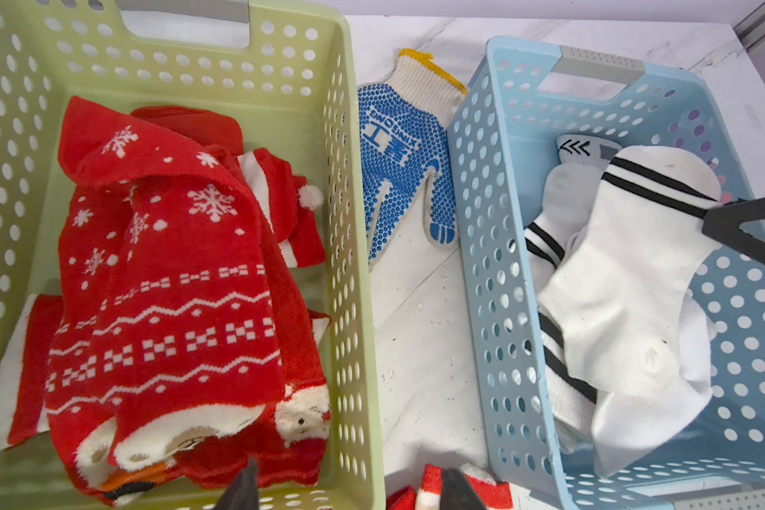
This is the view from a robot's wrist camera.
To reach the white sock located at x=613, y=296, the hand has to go right.
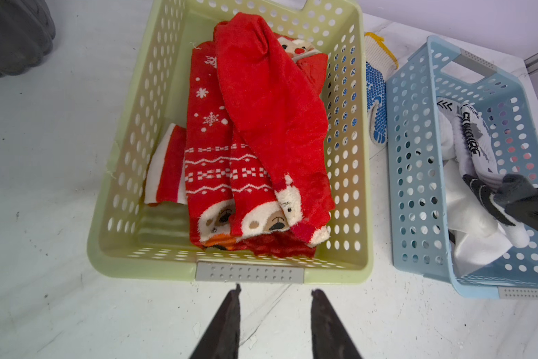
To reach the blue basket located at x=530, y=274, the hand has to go right.
